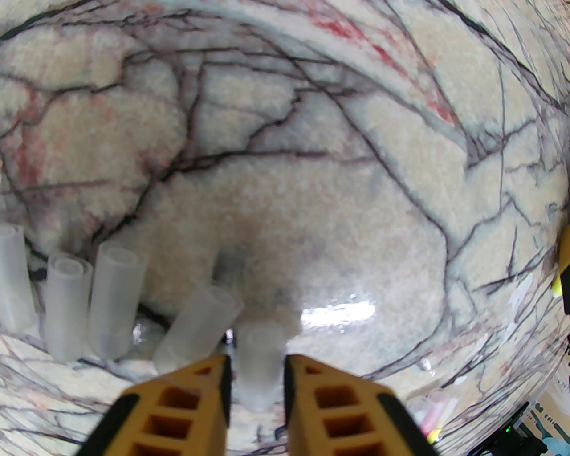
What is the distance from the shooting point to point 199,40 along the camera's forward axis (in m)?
0.073

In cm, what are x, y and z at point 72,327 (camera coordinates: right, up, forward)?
(-6.3, -3.7, 8.0)

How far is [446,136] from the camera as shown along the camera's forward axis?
0.093m

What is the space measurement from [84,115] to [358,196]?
3.49 inches

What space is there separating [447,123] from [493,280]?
3.70 inches

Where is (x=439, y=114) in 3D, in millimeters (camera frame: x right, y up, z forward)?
(68, 39, 91)

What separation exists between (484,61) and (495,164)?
50 mm

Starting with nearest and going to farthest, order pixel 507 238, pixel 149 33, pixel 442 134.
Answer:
pixel 149 33 < pixel 442 134 < pixel 507 238

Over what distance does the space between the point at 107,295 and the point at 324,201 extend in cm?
7.1

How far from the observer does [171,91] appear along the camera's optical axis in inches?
2.96

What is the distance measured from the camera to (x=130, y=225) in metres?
0.082

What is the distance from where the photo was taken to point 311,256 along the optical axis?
0.094m

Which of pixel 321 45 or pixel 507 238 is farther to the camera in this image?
pixel 507 238

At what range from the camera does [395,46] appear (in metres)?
0.082

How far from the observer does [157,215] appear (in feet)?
0.272

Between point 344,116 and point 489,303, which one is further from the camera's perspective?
point 489,303

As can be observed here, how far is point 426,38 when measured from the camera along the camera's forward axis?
0.083 m
